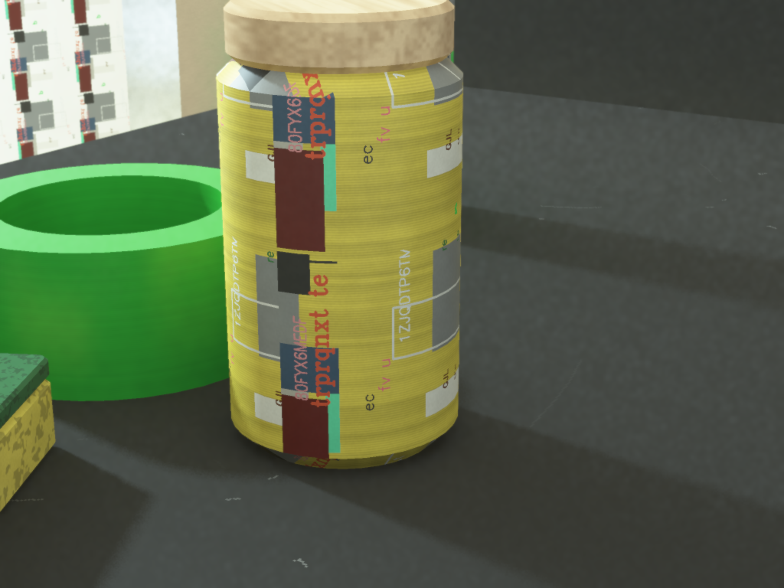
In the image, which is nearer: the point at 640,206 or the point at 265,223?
the point at 265,223

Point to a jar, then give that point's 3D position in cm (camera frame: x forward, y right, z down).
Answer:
(341, 226), at (35.0, -1.3, -1.7)

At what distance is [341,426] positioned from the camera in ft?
1.208

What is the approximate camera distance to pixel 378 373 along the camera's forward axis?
0.365 metres

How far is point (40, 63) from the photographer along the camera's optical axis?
137.23 inches

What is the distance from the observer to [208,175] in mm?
496

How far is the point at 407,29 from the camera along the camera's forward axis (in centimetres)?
34.2

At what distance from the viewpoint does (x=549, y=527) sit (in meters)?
0.347

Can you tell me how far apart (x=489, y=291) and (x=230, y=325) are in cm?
16.3

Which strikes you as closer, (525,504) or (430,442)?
(525,504)

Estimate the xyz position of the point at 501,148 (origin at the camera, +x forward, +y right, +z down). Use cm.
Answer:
(74.6, 6.0, -7.9)

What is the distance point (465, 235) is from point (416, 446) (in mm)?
225

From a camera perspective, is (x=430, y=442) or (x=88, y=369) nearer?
(x=430, y=442)

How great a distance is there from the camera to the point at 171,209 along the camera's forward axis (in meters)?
0.498

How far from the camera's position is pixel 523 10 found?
0.936m

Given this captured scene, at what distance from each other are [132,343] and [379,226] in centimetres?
10.7

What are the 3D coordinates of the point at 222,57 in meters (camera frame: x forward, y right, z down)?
(2.356, -0.292, -0.407)

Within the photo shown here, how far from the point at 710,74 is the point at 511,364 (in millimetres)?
483
